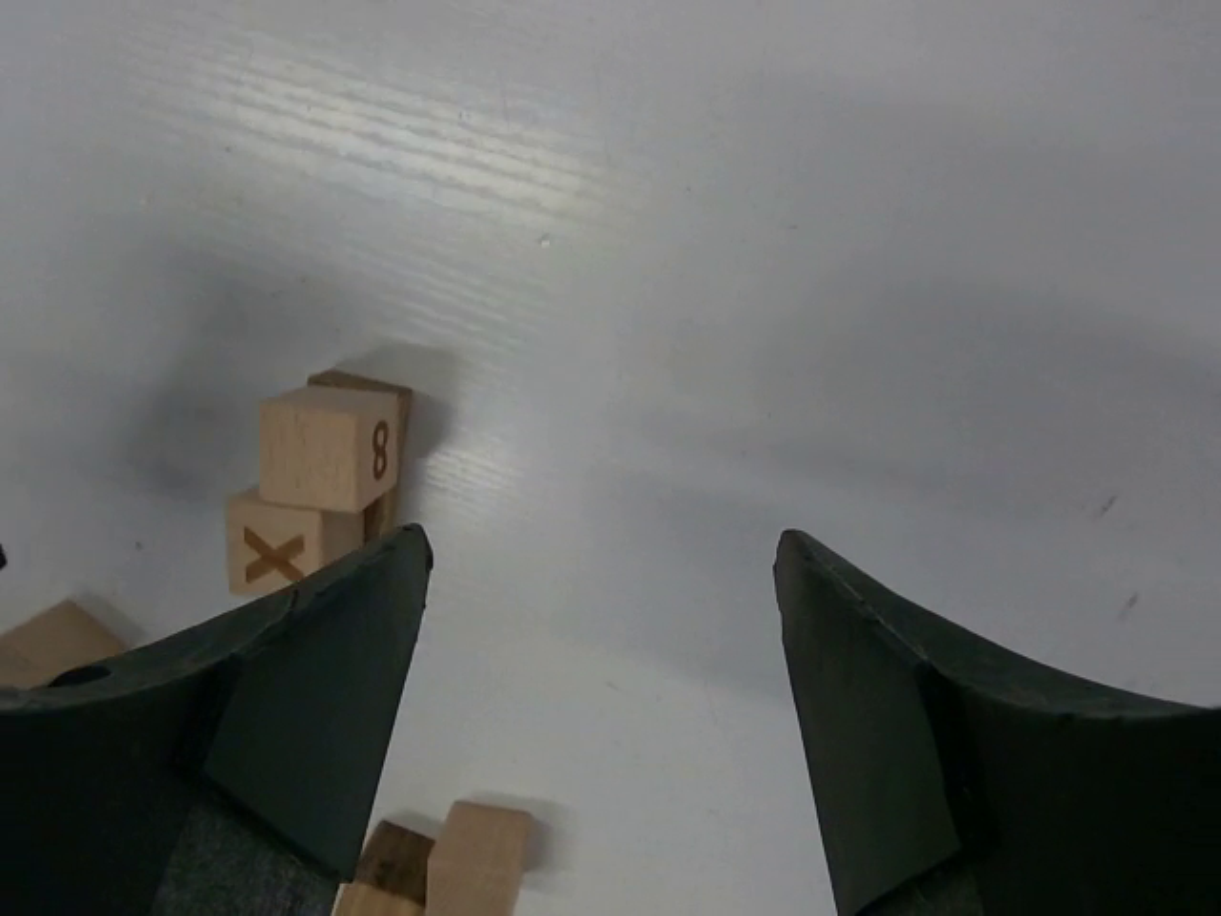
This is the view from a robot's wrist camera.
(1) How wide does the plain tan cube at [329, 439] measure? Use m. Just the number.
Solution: 0.040
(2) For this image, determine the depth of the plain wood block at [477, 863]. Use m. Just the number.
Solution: 0.261
